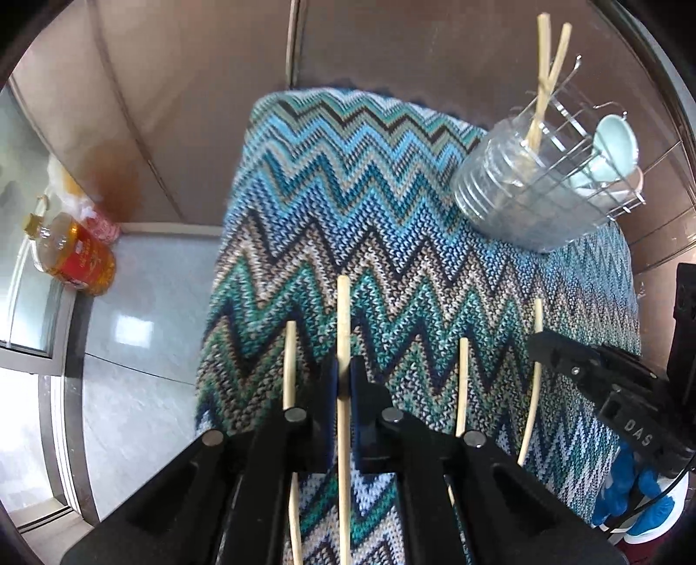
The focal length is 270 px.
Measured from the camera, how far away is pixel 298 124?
0.197 meters

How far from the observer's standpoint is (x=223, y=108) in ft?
0.852

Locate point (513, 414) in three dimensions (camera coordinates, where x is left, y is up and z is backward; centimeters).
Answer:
(-13.7, -9.8, -16.7)

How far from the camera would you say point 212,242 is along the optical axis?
2.095ft

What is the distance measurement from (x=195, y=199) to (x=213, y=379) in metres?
0.462

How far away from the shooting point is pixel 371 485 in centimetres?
13.9

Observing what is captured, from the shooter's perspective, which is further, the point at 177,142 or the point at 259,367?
the point at 177,142

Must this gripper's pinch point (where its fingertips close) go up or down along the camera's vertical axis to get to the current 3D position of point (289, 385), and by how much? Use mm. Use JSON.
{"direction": "down", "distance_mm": 19}

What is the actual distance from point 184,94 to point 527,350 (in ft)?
1.556

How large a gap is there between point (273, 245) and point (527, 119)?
0.190 metres

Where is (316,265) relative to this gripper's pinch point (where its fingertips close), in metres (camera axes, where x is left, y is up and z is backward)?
(0.018, 0.052, -0.039)

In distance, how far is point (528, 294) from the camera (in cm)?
20.0

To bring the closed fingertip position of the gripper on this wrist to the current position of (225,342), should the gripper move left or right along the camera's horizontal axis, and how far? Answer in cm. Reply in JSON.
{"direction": "left", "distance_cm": 6.9}

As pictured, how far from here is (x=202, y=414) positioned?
13.2 cm

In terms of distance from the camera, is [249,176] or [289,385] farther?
[249,176]

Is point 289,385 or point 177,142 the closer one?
point 289,385

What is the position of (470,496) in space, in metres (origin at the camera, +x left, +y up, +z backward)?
(-0.032, -0.051, -0.047)

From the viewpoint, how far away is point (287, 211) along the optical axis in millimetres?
169

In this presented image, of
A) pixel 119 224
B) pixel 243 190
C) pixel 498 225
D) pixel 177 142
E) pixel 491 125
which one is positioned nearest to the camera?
pixel 243 190

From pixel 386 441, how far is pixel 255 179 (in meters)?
0.176

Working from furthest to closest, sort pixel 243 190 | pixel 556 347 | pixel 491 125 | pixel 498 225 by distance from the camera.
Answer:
1. pixel 491 125
2. pixel 498 225
3. pixel 243 190
4. pixel 556 347

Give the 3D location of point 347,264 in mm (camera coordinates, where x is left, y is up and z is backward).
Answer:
(-2, 19, -176)

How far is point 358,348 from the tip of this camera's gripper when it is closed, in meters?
0.033

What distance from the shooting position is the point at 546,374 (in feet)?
0.597

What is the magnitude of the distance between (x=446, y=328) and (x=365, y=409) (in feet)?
0.378

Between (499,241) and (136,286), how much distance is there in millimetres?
798

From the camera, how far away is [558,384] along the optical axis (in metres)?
0.182
